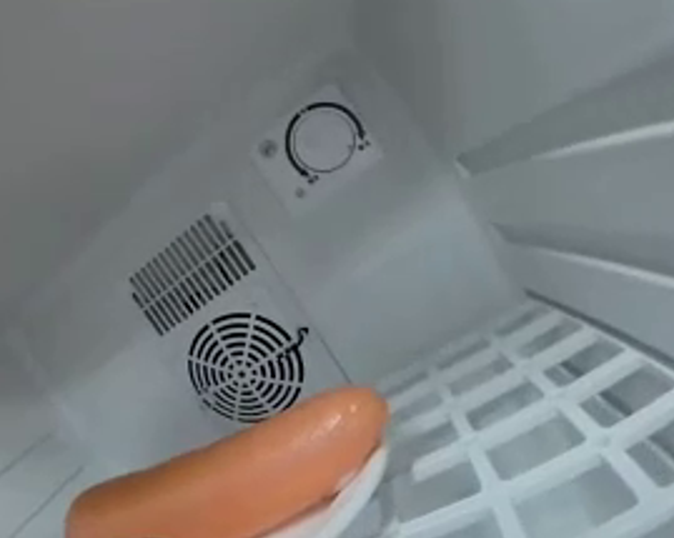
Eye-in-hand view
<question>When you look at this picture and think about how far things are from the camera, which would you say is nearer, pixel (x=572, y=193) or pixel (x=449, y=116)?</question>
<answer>pixel (x=572, y=193)</answer>
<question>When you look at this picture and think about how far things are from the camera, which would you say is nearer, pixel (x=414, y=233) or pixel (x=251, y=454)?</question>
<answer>pixel (x=251, y=454)</answer>
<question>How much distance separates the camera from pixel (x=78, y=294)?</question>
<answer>24.0 cm</answer>
